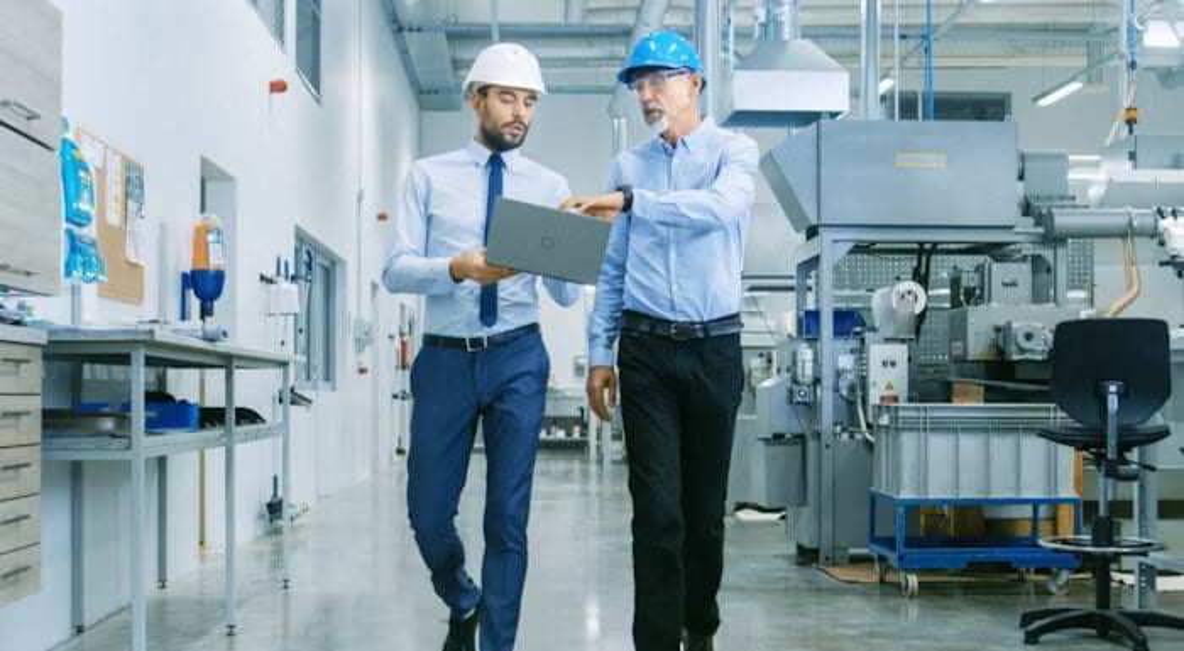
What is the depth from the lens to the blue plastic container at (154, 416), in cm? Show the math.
Opposite edges: (80, 409), (199, 406)
True size across the view ≈ 33.4 cm
Apparent size = √((199 - 80)² + (409 - 406)²) = 119 px
Focal length ≈ 1210 px
Distance = focal length · true size / apparent size = 1210 · 33.4 / 119 = 339.6 cm
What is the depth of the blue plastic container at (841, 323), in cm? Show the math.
Opposite edges: (797, 326), (867, 324)
True size across the view ≈ 31.3 cm
Apparent size = √((867 - 797)² + (326 - 324)²) = 70 px
Distance = focal length · true size / apparent size = 1210 · 31.3 / 70 = 541.0 cm
